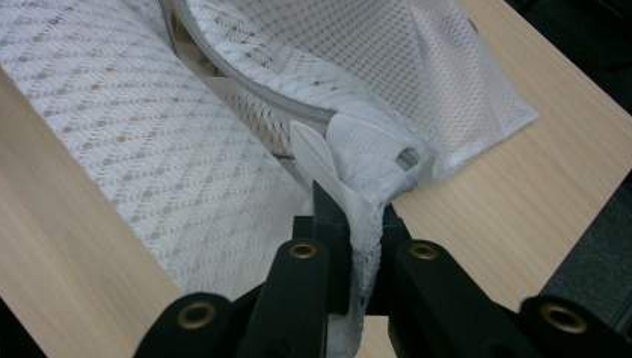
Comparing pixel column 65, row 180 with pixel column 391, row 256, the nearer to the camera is pixel column 391, row 256.
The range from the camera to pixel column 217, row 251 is 133 millimetres.
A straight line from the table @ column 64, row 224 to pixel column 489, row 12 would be 504 millimetres long.
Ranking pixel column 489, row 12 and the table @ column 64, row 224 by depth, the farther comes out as pixel column 489, row 12.
